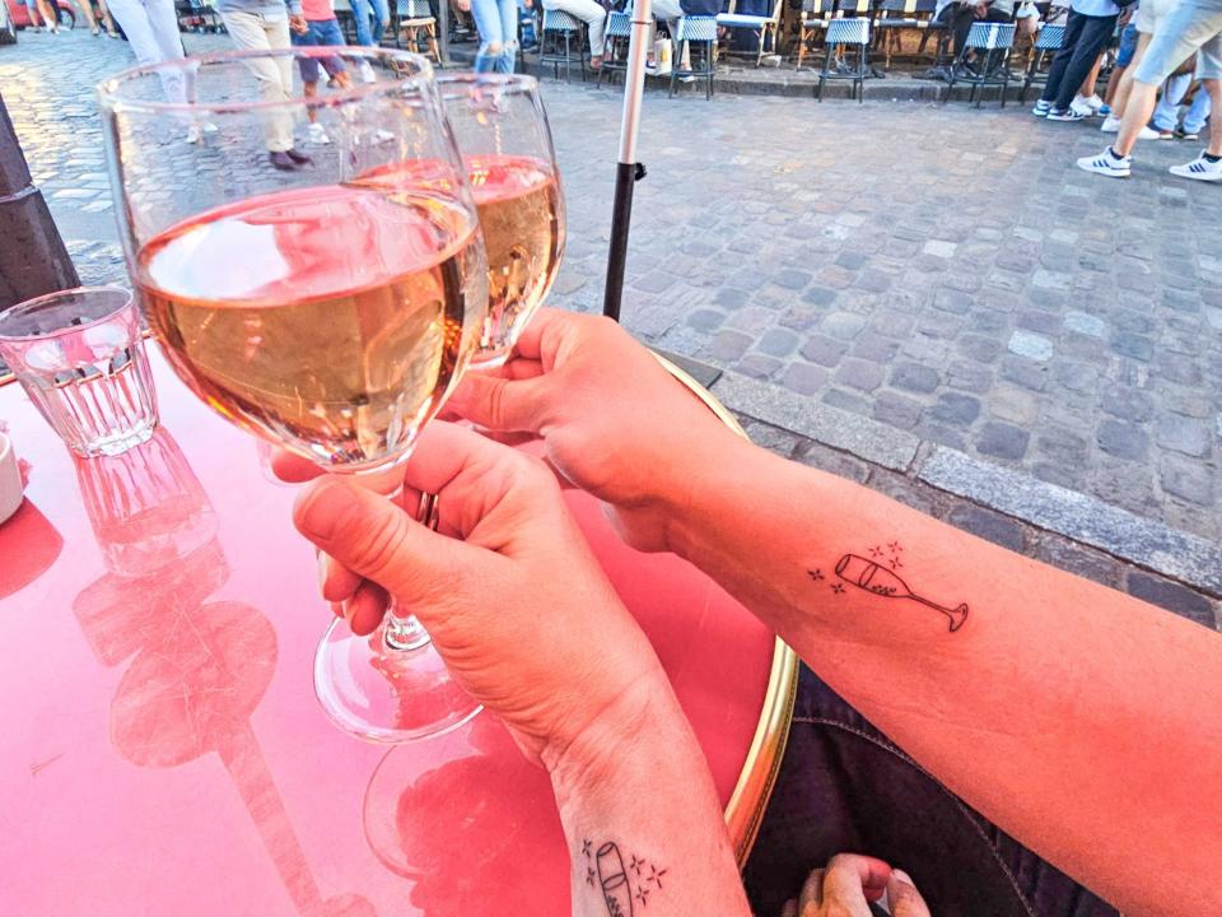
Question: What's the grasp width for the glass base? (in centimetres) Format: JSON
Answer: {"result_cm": 5.3}

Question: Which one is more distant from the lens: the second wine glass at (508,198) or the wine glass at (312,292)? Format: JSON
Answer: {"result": "second wine glass"}

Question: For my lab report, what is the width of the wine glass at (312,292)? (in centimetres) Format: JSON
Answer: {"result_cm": 7.6}

